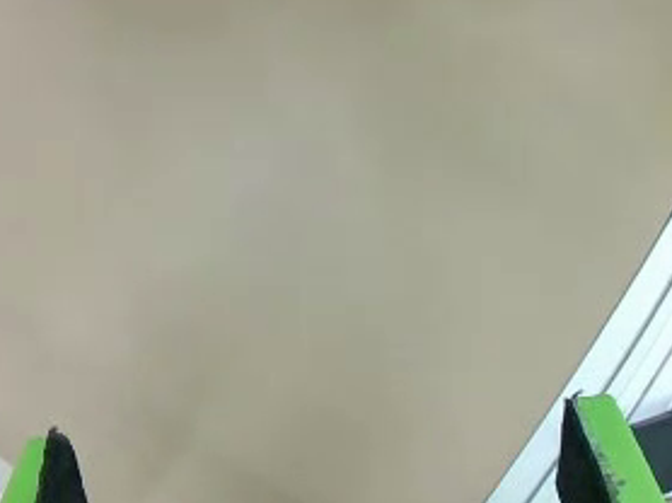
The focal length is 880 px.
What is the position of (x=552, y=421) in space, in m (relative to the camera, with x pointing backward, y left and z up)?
(-0.630, -0.161, -0.127)

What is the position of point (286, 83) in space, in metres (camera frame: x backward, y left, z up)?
(-0.450, 0.025, 0.087)

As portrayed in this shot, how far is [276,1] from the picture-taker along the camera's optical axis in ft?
1.470

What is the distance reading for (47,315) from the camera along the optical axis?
0.439 meters

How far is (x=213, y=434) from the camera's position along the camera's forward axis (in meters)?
0.451

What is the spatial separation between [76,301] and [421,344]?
183mm

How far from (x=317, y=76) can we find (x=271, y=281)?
11.0 cm

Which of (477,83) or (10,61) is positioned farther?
(477,83)

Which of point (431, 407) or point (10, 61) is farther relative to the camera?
point (431, 407)

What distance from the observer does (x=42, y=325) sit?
438 millimetres

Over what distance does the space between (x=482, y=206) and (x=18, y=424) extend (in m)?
0.273

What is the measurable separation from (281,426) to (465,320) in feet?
0.368

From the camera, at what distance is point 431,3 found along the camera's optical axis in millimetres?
458

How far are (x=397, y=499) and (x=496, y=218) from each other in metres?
0.160

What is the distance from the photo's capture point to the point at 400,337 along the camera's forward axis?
462 millimetres

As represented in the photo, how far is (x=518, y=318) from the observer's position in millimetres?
469

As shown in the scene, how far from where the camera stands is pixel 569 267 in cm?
47.2

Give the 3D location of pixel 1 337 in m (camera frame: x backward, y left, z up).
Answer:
(-0.436, 0.175, -0.047)

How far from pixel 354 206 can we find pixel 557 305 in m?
0.125

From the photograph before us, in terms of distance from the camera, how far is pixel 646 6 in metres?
0.473
